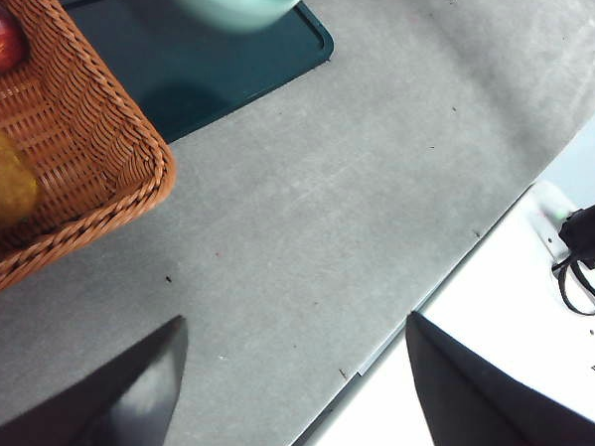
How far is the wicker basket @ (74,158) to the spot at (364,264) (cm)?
25.7cm.
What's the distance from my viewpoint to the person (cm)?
This image doesn't seem to have a person in it.
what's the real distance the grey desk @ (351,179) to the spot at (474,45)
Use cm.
31.6cm.
